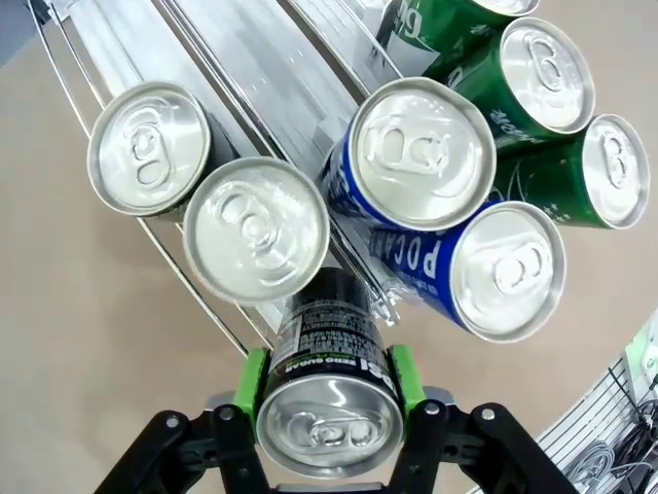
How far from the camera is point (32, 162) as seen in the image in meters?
0.227

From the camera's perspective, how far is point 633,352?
45.1 centimetres

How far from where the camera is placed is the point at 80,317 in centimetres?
24.3

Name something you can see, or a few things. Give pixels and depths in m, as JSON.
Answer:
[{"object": "black slim aluminium can", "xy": [326, 344], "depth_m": 0.119}]

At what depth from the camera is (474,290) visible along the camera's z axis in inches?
4.77

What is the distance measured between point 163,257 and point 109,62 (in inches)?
6.30

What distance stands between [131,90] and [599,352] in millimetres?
429

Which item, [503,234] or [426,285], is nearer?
[503,234]

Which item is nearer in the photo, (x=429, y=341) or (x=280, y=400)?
(x=280, y=400)

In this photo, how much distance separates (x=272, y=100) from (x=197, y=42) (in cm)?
7.6

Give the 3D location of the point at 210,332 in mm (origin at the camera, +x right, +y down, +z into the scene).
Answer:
(-87, 60, 255)

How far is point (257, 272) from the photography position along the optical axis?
13.0 cm

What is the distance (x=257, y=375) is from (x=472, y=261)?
0.084m

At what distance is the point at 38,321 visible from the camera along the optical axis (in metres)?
0.238

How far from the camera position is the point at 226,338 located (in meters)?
0.257

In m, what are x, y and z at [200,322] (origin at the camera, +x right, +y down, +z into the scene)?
(-0.093, 0.053, 0.254)

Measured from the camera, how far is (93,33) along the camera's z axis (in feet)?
0.718

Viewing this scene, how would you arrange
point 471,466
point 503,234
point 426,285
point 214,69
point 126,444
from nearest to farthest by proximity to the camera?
point 471,466 < point 503,234 < point 426,285 < point 214,69 < point 126,444
